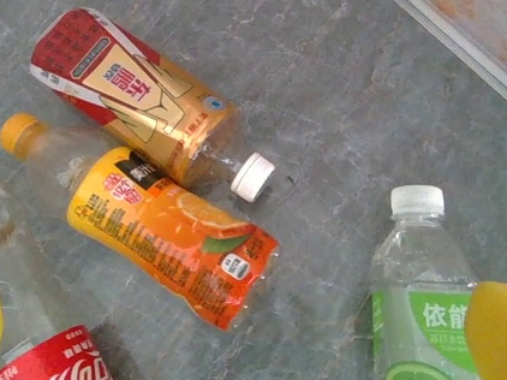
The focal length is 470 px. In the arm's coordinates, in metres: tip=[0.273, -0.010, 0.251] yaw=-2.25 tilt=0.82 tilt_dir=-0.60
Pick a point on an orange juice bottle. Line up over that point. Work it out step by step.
Orange juice bottle: at (166, 238)
Spot straight below the gripper: (264, 302)
Offset right in the image ~ -0.055 m
Offset up in the image ~ 0.036 m
Image right, in the arm's axes = (cos(yaw), sin(yaw)) = (cos(-2.25), sin(-2.25)) = (-0.628, -0.778)
Image up, in the arm's axes = (-sin(yaw), cos(yaw)) = (0.778, -0.628)
Move = offset right * image right + offset up * image up = -0.055 * (-0.628, -0.778) + 0.036 * (0.778, -0.628) = (0.063, 0.020) m
Goal = tip + move = (0.273, -0.010) + (0.063, 0.020) = (0.336, 0.010) m
Length of the move = sqrt(0.063**2 + 0.020**2) = 0.066 m
Lined up before the move (within 0.02 m)? 0.066 >= 0.02, so no
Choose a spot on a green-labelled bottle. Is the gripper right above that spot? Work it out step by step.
Green-labelled bottle: at (425, 324)
Spot straight below the gripper: (264, 302)
Offset right in the image ~ 0.089 m
Offset up in the image ~ -0.012 m
Image right, in the arm's axes = (cos(yaw), sin(yaw)) = (cos(-2.25), sin(-2.25)) = (-0.628, -0.778)
Image up, in the arm's axes = (-sin(yaw), cos(yaw)) = (0.778, -0.628)
Move = offset right * image right + offset up * image up = 0.089 * (-0.628, -0.778) + (-0.012) * (0.778, -0.628) = (-0.065, -0.062) m
Goal = tip + move = (0.273, -0.010) + (-0.065, -0.062) = (0.208, -0.072) m
Length of the move = sqrt((-0.065)**2 + (-0.062)**2) = 0.090 m
Lined up (within 0.02 m)? 0.090 >= 0.02, so no
